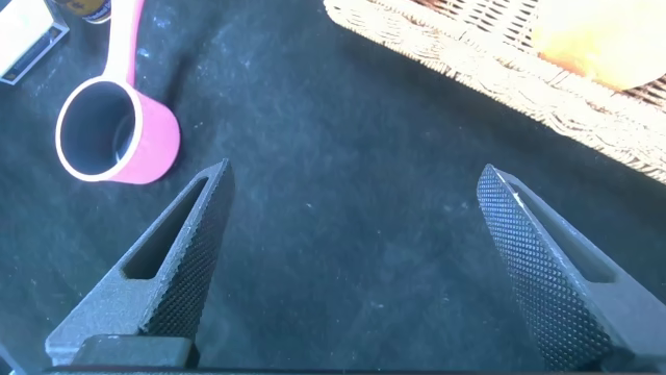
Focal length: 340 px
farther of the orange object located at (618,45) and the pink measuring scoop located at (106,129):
The pink measuring scoop.
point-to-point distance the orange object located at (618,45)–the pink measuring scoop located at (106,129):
400 mm.
